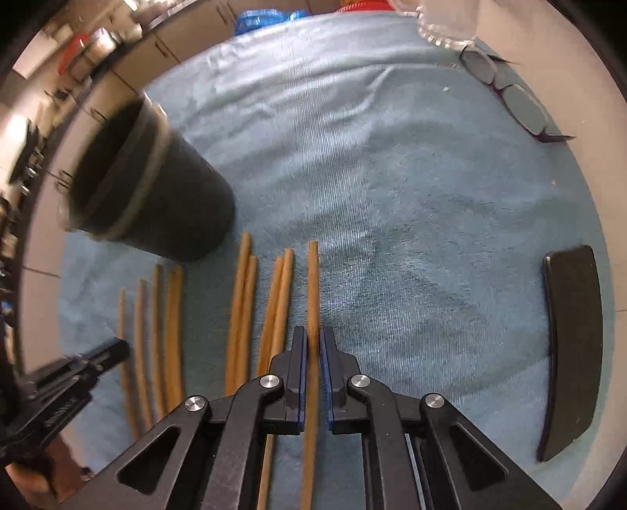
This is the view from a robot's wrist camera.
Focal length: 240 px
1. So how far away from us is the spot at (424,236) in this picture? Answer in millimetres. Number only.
132
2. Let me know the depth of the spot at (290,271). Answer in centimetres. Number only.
14.5
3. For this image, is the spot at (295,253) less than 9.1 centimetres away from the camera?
no
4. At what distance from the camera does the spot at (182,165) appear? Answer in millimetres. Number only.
104
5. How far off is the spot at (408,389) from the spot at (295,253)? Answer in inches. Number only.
4.2
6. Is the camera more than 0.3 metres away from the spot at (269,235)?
no
